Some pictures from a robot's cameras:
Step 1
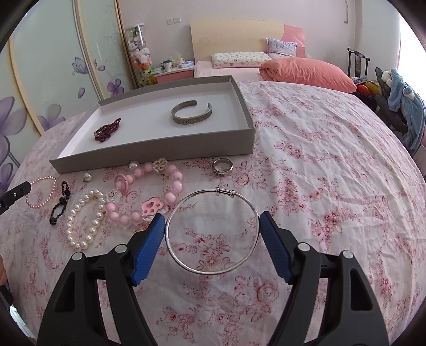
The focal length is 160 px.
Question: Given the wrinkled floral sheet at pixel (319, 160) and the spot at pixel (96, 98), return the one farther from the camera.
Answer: the spot at pixel (96, 98)

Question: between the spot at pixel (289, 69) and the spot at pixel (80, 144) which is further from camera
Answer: the spot at pixel (289, 69)

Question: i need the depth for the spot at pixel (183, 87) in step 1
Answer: approx. 303 millimetres

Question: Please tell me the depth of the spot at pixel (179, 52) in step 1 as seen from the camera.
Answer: approx. 1645 millimetres

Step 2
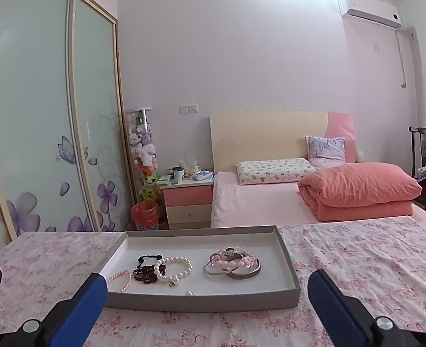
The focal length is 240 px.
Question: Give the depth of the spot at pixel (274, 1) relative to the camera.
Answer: approx. 2035 millimetres

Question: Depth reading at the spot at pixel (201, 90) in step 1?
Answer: approx. 304 millimetres

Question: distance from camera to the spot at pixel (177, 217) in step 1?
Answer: approx. 139 millimetres

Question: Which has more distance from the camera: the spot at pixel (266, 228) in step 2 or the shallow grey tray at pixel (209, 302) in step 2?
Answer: the spot at pixel (266, 228) in step 2

